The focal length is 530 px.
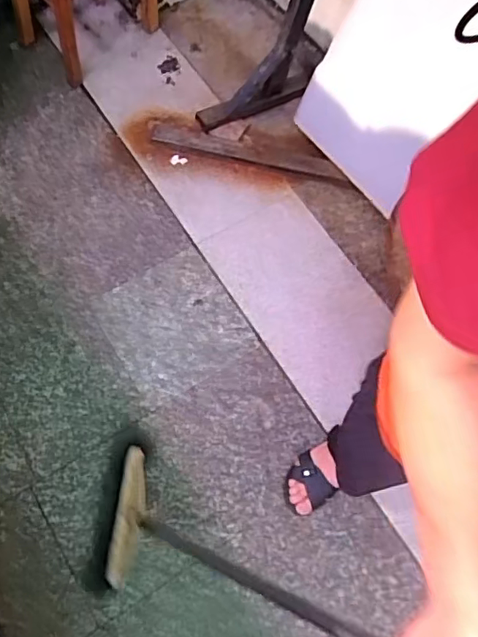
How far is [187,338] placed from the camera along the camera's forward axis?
122.7cm

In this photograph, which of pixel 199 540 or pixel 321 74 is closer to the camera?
pixel 199 540

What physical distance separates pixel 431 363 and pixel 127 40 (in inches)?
54.39

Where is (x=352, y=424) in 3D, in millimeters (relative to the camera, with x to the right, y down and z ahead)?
(177, 173, 945)

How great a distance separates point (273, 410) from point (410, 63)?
2.510 feet

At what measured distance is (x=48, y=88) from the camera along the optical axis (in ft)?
4.465

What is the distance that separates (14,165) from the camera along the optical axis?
1.265 meters

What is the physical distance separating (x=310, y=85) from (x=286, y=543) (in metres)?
0.998

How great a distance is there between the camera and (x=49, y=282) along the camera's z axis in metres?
1.209

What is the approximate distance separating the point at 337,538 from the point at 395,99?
0.910 meters

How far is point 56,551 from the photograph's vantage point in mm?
1033

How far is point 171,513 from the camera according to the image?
109.7 cm

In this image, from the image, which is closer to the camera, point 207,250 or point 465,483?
point 465,483

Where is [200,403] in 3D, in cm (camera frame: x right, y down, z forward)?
(-9.4, 18.3, 118.3)

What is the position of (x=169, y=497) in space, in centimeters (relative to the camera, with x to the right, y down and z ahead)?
(-15.1, 36.7, 110.7)

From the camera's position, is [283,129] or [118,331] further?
[283,129]

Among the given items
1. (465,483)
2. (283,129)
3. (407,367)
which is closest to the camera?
(407,367)

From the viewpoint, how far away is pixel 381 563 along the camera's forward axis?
44.69 inches

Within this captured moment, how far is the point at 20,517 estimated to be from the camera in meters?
1.037

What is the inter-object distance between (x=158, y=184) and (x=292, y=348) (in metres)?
0.525

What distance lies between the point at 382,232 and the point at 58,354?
817mm

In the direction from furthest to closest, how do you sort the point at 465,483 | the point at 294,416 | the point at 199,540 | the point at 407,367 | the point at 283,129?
the point at 283,129 → the point at 294,416 → the point at 199,540 → the point at 465,483 → the point at 407,367

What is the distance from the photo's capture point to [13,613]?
96.8cm
